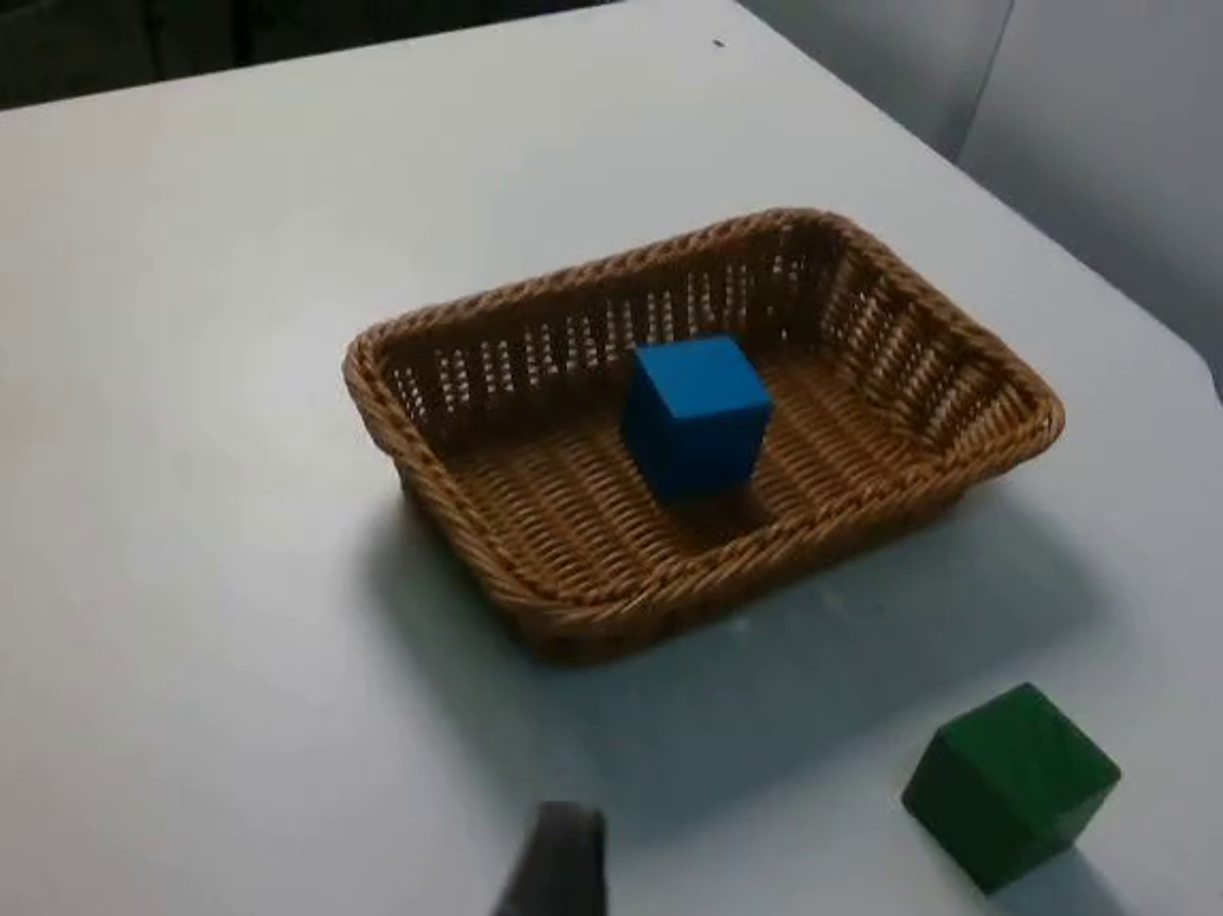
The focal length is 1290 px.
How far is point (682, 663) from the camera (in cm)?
55.7
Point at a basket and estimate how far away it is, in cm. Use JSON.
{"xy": [499, 563], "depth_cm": 49.4}
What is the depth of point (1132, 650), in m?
0.590
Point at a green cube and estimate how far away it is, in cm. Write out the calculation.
Location: (1010, 782)
Endpoints: (943, 848), (1070, 722)
Apparent size = √((1070 − 943)² + (848 − 722)²) = 179 px
Physical size ≈ 6.8 cm
Depth = focal length × physical size / apparent size = 1290 × 6.8 / 179 = 49.0 cm
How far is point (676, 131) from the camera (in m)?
0.865
